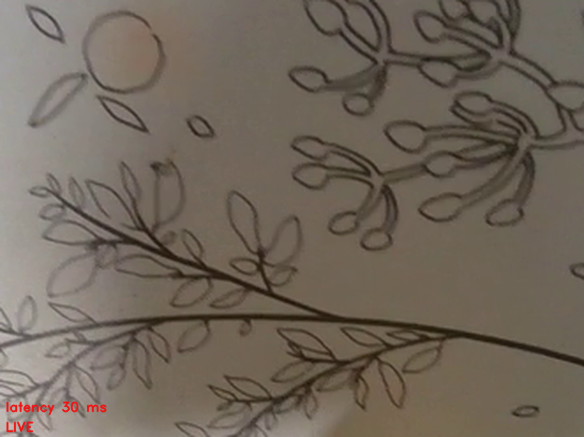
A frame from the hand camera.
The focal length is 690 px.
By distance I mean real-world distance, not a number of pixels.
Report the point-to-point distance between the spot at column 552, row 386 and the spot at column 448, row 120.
roughly 3.5 cm
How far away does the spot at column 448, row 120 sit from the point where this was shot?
roughly 7.7 cm
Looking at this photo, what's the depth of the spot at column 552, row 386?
roughly 8.7 cm
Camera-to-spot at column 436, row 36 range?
roughly 7.4 cm
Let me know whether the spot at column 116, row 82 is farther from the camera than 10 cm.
no
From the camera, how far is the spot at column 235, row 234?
roughly 8.3 cm
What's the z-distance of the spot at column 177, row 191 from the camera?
roughly 8.2 cm
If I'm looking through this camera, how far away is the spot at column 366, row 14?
roughly 7.4 cm
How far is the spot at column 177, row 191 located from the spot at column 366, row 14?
roughly 2.8 cm
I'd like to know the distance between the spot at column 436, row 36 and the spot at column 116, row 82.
roughly 3.4 cm
